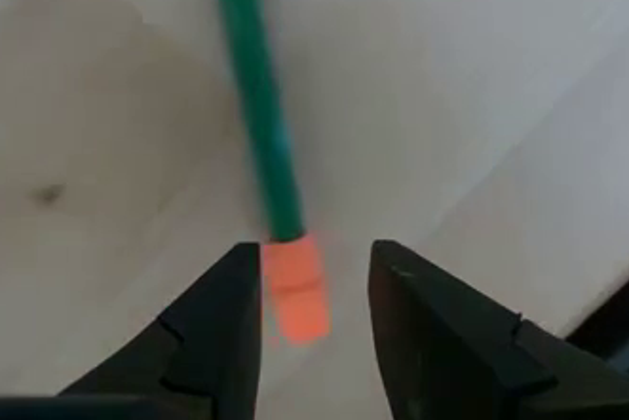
the thin green pencil @ (240, 29) up/down offset (gripper frame): up: 1.6 inches
left or right the thin green pencil @ (240, 29): left
TCP to the thin green pencil @ (240, 29) along tool axis: 0.8 inches
